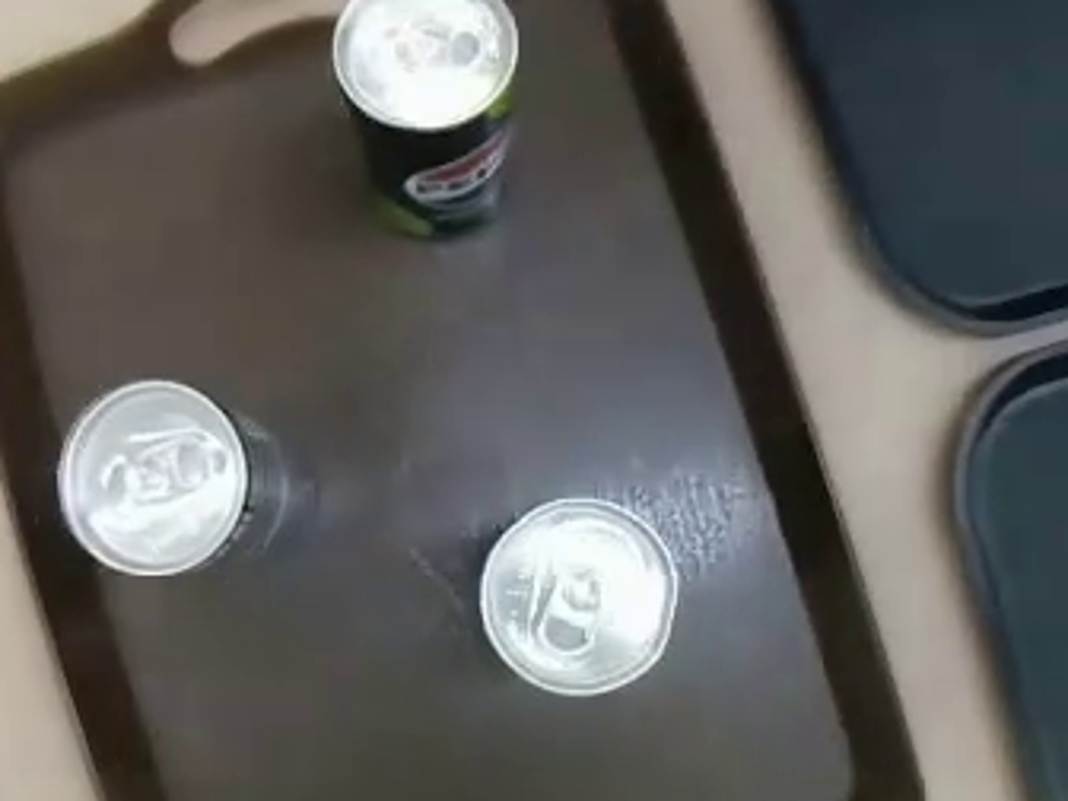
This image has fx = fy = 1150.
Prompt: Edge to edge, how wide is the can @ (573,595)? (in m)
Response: 0.052

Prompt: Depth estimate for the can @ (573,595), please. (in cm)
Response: 30.0

